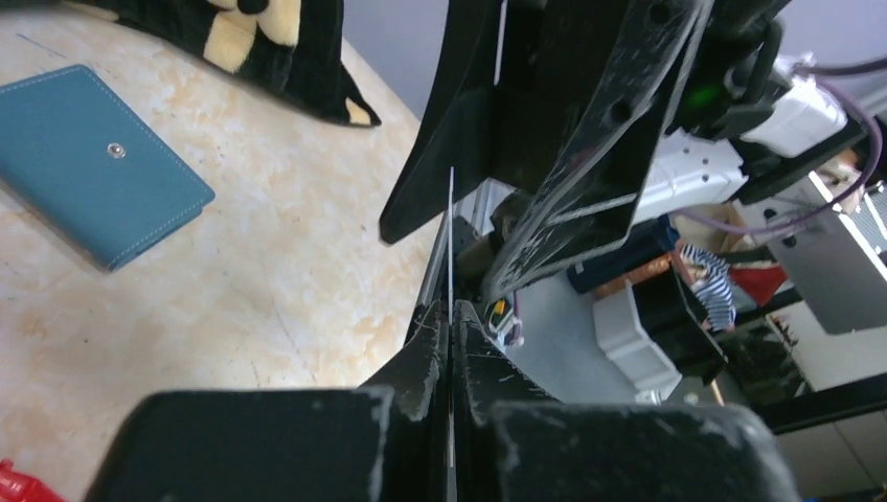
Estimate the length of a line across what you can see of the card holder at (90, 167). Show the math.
Actual size ≈ 7.5 cm
Edge pixels: (39, 211), (135, 114)
Size in pixels = √((135 − 39)² + (211 − 114)²) = 136 px
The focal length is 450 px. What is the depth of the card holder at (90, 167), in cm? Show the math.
Depth = focal length × actual size / size in pixels = 450 × 7.5 / 136 = 24.8 cm
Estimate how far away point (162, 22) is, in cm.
34.6
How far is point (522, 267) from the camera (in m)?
0.17
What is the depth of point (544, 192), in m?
0.16
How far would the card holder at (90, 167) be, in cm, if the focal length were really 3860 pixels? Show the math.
Depth = focal length × actual size / size in pixels = 3860 × 7.5 / 136 = 212.9 cm
